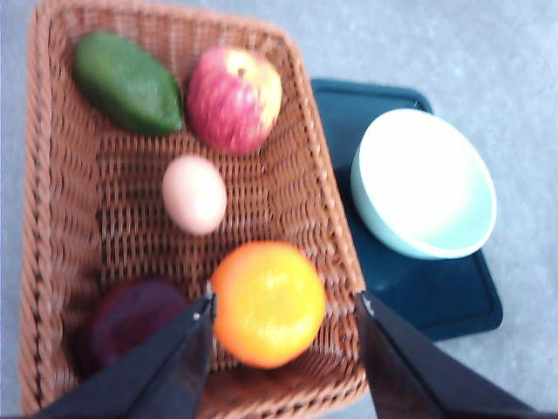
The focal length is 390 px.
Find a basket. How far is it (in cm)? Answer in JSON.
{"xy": [99, 230], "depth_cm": 27.5}
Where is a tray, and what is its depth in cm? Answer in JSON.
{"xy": [446, 297], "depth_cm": 37.3}
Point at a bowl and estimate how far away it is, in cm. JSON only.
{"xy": [423, 187], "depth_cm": 40.2}
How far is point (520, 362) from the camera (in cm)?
37.8
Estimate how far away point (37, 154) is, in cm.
22.5
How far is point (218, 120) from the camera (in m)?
0.284
